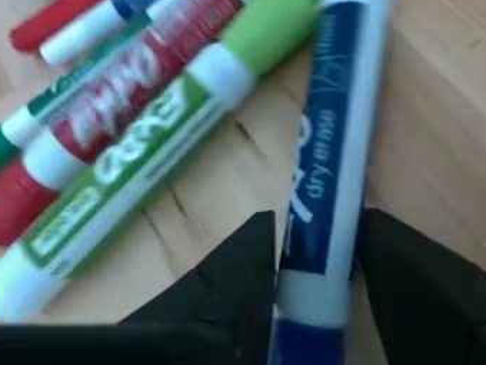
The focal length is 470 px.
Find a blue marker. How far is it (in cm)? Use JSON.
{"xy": [325, 136], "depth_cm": 8.7}
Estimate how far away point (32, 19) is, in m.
0.130
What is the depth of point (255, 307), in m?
0.073
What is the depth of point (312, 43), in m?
0.106
